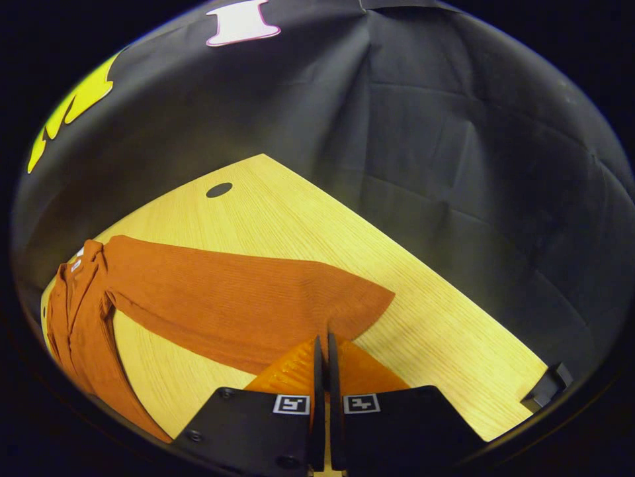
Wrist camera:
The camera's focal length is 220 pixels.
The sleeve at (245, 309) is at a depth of 17 centimeters.
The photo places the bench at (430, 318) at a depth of 14 centimeters.
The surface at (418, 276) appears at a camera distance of 17 centimeters.
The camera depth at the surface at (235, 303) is 17 centimeters.
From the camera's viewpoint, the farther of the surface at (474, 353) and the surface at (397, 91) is the surface at (397, 91).
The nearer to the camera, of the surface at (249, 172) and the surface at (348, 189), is the surface at (249, 172).
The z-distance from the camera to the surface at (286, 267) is 20 centimeters.
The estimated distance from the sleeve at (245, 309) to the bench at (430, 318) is 15 centimeters.
